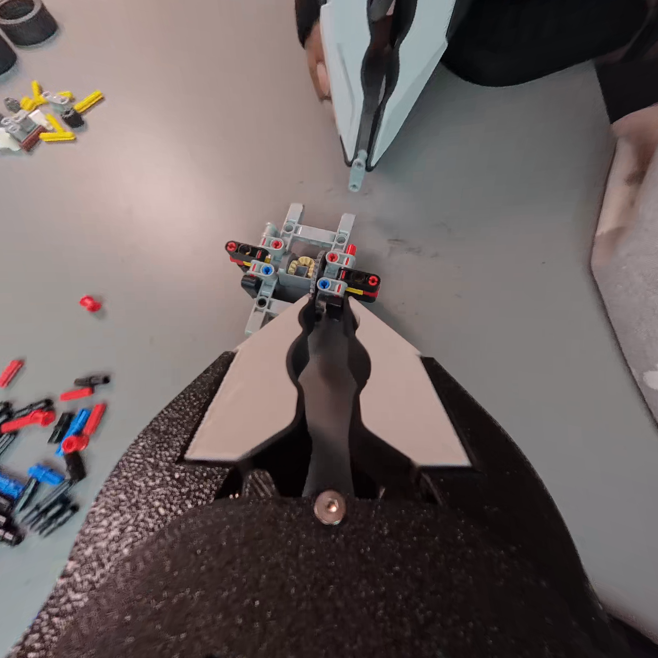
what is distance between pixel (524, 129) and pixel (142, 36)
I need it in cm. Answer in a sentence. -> That's roughly 33.3 centimeters.
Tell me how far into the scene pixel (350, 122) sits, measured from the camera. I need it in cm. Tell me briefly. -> Approximately 14.6 centimeters.
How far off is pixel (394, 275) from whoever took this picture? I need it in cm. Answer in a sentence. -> I'd estimate 17.5 centimeters.
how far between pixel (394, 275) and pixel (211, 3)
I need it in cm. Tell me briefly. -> Just about 31.8 centimeters.
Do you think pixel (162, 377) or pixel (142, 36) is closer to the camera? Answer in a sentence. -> Pixel (162, 377) is closer to the camera.
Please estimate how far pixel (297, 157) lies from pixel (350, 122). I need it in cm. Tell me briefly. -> Roughly 6.9 centimeters.
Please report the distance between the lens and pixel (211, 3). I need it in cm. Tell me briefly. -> 25.6 centimeters.
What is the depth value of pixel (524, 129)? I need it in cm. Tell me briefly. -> About 20.7 centimeters from the camera.
